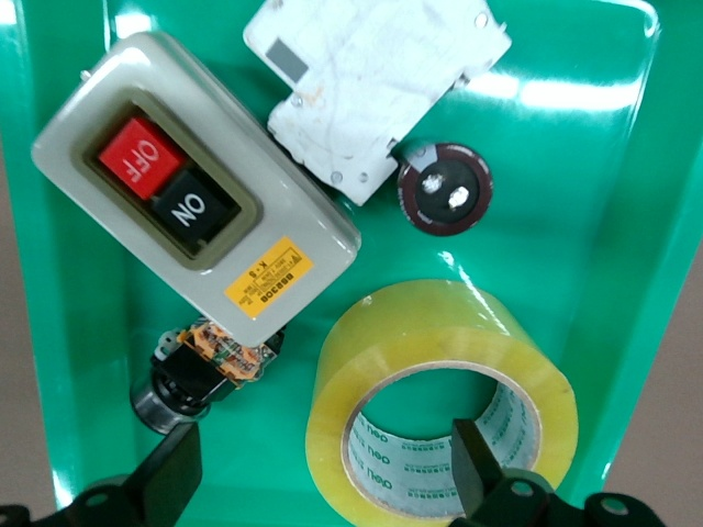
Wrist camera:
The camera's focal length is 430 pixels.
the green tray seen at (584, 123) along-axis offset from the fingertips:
2.2 centimetres
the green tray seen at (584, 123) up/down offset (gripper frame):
12.1 centimetres up
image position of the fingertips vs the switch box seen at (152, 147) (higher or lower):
lower
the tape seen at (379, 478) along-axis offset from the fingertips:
3.1 centimetres
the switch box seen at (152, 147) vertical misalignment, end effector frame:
10.1 centimetres up
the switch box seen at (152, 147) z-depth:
12.7 centimetres
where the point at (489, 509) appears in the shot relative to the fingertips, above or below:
below
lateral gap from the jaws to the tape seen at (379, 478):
2.2 centimetres right
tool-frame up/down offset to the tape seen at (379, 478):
3.9 centimetres down
